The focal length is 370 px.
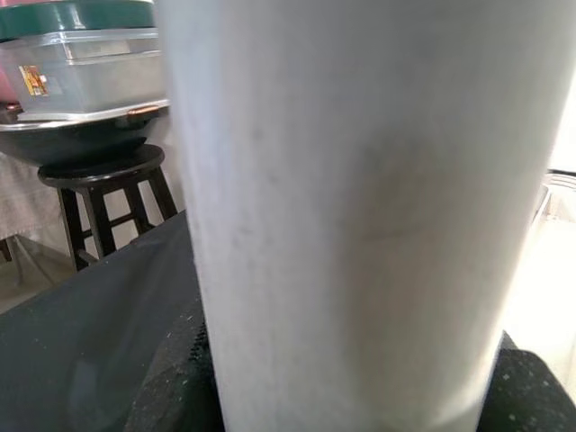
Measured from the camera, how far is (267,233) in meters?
0.051

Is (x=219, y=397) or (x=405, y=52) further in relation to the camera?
(x=219, y=397)

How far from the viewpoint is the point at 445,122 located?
0.043 m

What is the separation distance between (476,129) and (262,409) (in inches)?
2.15

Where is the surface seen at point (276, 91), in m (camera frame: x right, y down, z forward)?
(-0.001, -0.014, 0.043)

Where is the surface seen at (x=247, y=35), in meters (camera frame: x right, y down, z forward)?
(-0.005, -0.020, 0.042)

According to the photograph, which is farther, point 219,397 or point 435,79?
point 219,397

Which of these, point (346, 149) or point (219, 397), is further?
point (219, 397)

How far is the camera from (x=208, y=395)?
2.48 inches

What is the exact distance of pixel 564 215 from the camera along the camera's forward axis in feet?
1.095

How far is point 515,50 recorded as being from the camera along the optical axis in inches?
1.60

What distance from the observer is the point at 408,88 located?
0.135 feet

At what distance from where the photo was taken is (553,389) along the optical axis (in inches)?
2.35

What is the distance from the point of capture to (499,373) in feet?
0.208
